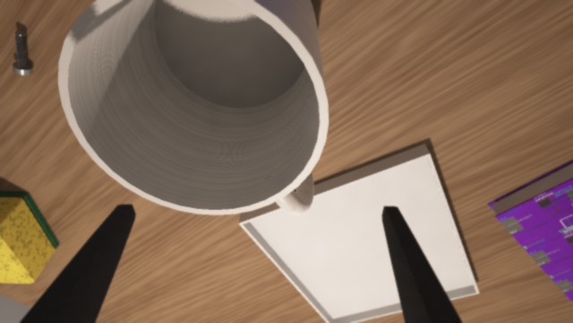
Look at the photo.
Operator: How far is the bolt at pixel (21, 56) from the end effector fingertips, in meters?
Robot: 0.179 m.
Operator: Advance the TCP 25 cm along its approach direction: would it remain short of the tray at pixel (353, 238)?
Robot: Nope.
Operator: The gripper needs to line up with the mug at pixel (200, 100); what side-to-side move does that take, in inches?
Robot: Left: 1.7 in.
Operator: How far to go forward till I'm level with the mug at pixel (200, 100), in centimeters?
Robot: 10.9 cm.
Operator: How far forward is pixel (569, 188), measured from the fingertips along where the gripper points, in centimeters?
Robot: 9.9 cm.
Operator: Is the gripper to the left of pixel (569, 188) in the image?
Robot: Yep.
